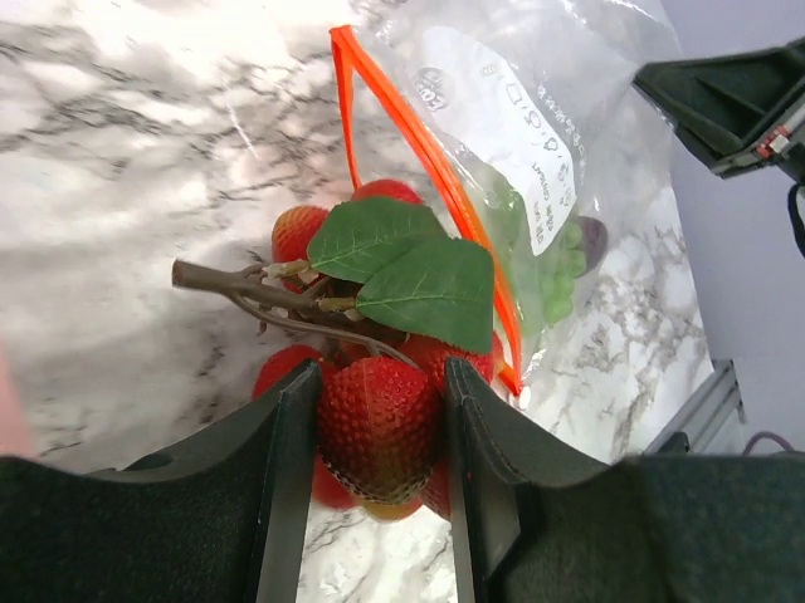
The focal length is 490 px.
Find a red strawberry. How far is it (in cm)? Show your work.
Pixel: (379, 413)
Edges: (379, 357), (379, 503)
Span in pixels = 503 - 357 = 146 px
Physical span ≈ 3.7 cm
Depth = focal length * physical span / span in pixels = 490 * 3.7 / 146 = 12.4 cm
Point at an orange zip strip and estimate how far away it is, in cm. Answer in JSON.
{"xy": [350, 57], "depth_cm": 19.9}
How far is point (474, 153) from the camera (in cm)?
22.6
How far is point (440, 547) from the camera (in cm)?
27.6
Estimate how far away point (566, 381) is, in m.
0.387
